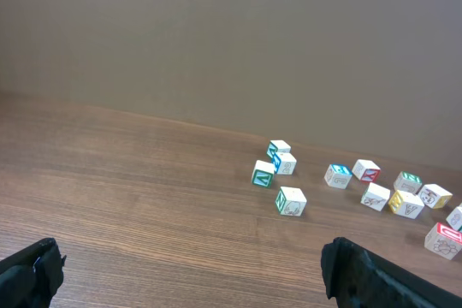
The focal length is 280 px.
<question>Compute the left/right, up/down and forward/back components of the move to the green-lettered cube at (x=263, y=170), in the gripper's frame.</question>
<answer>10.3 cm to the right / 14.2 cm down / 31.0 cm forward</answer>
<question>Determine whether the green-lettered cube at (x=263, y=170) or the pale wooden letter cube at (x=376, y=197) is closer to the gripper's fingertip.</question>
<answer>green-lettered cube</answer>
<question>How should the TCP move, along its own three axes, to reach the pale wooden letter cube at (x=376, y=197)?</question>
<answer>28.2 cm to the right / 17.9 cm down / 29.0 cm forward</answer>
